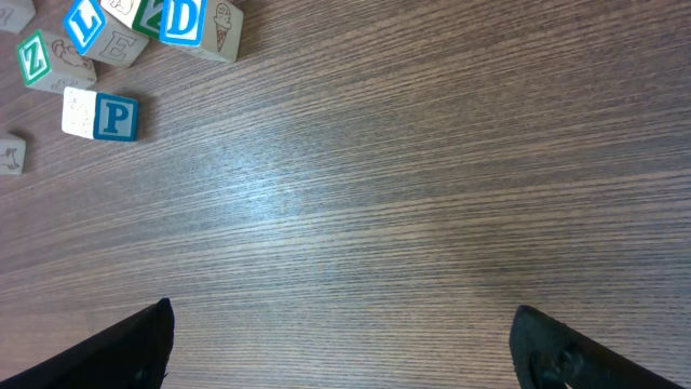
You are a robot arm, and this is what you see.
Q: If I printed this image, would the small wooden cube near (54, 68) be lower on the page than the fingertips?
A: no
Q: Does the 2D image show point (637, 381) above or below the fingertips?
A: below
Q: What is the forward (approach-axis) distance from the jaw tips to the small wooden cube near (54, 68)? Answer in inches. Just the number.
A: 6.7
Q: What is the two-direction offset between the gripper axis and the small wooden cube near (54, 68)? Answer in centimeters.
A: 19.2 to the left, then 5.1 up
